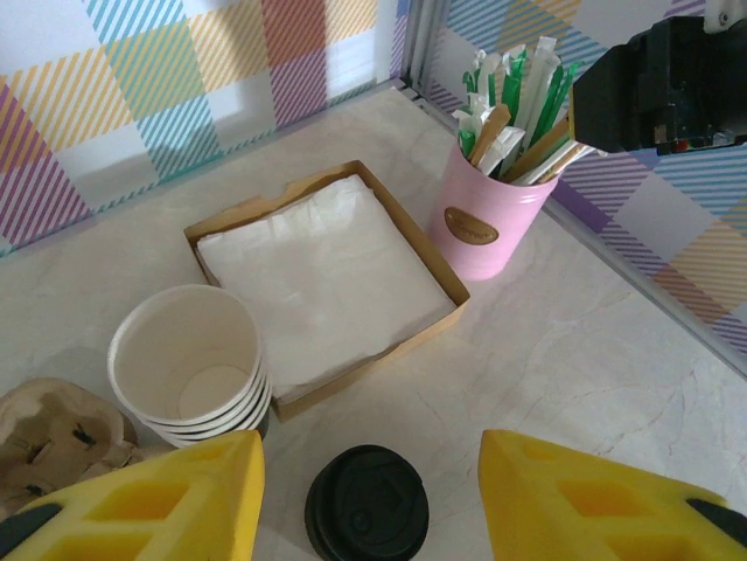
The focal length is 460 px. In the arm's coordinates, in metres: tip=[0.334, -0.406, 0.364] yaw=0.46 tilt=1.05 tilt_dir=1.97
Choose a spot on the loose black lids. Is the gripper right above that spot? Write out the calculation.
Loose black lids: at (351, 519)
Where the gripper would land: (328, 551)
Offset right in the picture ~ 0.015 m
Offset up in the picture ~ 0.019 m
Picture right, in the arm's axes = (cos(yaw), sin(yaw)) = (cos(0.46), sin(0.46)) = (0.896, 0.444)
Picture up, in the arm's axes = (-sin(yaw), cos(yaw)) = (-0.444, 0.896)
Move = offset right * picture right + offset up * picture up = 0.015 * (0.896, 0.444) + 0.019 * (-0.444, 0.896) = (0.005, 0.024) m
Target = tip + move = (0.334, -0.406) + (0.005, 0.024) = (0.339, -0.382) m
Distance to move = sqrt(0.005**2 + 0.024**2) = 0.025 m
Lined up (within 0.02 m)? 0.025 >= 0.02, so no
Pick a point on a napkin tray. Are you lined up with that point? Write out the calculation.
Napkin tray: at (374, 366)
Where the gripper would land: (328, 551)
Offset right in the picture ~ 0.037 m
Offset up in the picture ~ 0.154 m
Picture right, in the arm's axes = (cos(yaw), sin(yaw)) = (cos(0.46), sin(0.46)) = (0.896, 0.444)
Picture up, in the arm's axes = (-sin(yaw), cos(yaw)) = (-0.444, 0.896)
Move = offset right * picture right + offset up * picture up = 0.037 * (0.896, 0.444) + 0.154 * (-0.444, 0.896) = (-0.035, 0.154) m
Target = tip + move = (0.334, -0.406) + (-0.035, 0.154) = (0.299, -0.252) m
Distance to move = sqrt((-0.035)**2 + 0.154**2) = 0.158 m
Lined up (within 0.02 m)? 0.158 >= 0.02, so no
